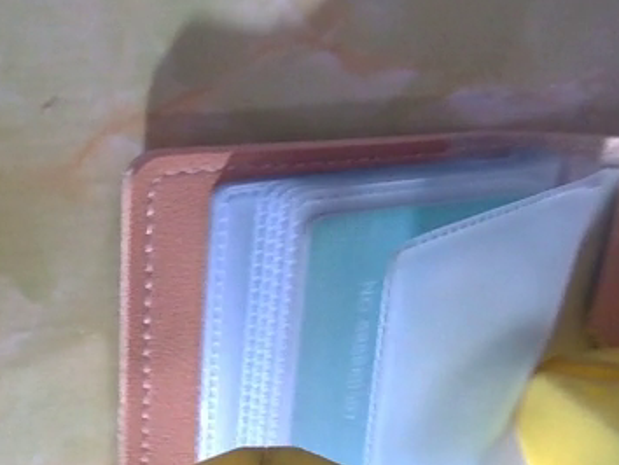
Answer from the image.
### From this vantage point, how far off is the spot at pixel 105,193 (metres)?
About 0.099 m.

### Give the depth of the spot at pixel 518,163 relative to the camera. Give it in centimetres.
About 13.0 cm.

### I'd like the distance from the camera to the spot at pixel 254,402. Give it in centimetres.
About 11.5 cm.

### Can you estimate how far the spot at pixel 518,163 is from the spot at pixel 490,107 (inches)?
About 0.5 in.

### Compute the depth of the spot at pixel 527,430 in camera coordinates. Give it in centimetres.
About 14.3 cm.

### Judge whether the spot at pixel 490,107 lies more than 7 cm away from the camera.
Yes.

